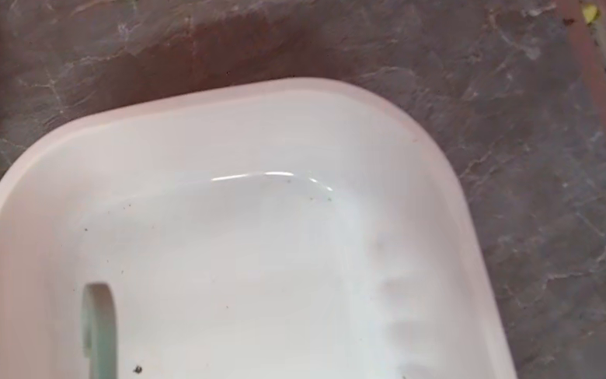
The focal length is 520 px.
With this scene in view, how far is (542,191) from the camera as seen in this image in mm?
273

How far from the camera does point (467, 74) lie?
280 mm

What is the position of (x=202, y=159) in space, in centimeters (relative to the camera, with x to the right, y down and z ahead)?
(-4.1, -1.1, 21.2)

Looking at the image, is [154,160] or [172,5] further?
[172,5]

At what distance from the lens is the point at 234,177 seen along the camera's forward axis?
9.08 inches

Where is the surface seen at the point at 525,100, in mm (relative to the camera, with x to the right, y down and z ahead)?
(93, -38, 281)

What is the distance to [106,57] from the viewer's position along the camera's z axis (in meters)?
0.247

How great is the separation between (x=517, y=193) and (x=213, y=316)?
14.1 centimetres

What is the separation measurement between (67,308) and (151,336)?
0.129 feet

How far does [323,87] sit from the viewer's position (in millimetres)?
191

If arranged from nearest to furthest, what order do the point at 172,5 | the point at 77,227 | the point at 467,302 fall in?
the point at 467,302, the point at 77,227, the point at 172,5

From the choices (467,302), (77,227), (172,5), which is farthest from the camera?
(172,5)

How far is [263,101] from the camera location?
0.189m

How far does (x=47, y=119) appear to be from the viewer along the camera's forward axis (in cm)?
23.4

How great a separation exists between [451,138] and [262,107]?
4.36 inches

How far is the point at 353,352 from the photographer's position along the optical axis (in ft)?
0.775

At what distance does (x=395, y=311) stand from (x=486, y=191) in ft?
0.240

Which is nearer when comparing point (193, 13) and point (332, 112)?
point (332, 112)

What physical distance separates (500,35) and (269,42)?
0.106m

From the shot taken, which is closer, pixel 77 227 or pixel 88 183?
pixel 88 183

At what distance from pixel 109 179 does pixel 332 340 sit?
0.369 ft

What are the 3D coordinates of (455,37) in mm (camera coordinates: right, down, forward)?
(66, -67, 283)

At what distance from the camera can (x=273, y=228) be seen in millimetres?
239
